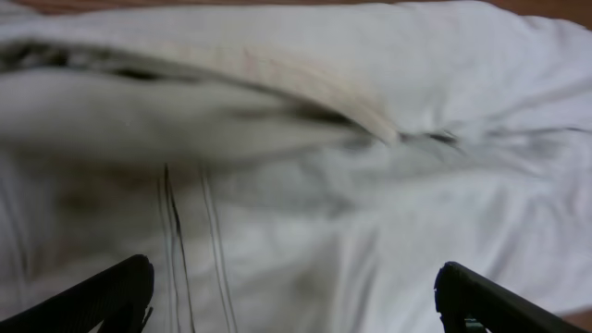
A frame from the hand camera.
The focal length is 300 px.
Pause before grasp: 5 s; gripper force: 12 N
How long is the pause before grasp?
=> The pause before grasp is 5 s.
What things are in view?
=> Pale crumpled fabric, two dark gripper tips, brown surface
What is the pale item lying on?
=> The pale fabric is lying on a brown surface.
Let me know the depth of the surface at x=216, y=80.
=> 17.8 cm.
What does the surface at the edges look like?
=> A plain brown surface
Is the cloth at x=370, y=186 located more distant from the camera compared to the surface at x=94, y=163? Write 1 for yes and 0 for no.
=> 1
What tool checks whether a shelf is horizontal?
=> A spirit level
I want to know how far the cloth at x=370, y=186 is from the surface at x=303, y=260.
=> Roughly 6.8 cm.
